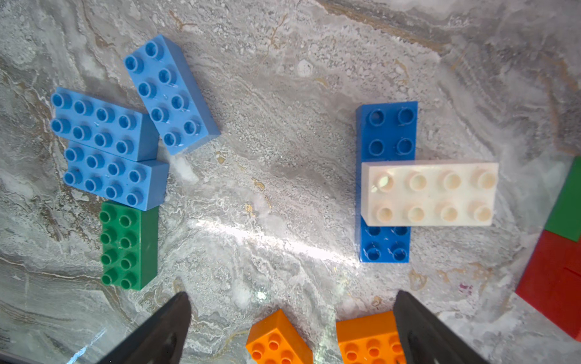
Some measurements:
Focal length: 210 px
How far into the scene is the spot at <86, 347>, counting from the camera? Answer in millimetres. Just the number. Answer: 212
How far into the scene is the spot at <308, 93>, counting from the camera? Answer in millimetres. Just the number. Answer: 148
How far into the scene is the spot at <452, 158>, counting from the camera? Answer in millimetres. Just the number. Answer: 146
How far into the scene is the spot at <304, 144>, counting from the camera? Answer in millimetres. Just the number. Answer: 155
